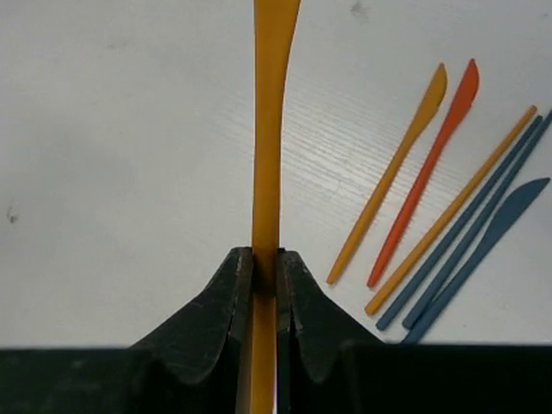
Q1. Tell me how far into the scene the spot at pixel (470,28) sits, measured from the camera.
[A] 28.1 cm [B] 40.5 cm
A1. B

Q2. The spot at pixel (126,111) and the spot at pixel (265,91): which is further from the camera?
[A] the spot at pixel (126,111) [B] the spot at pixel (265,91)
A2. A

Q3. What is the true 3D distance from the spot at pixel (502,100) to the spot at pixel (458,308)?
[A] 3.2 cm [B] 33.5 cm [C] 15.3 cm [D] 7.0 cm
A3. C

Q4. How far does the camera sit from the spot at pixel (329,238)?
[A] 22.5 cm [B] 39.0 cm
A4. B

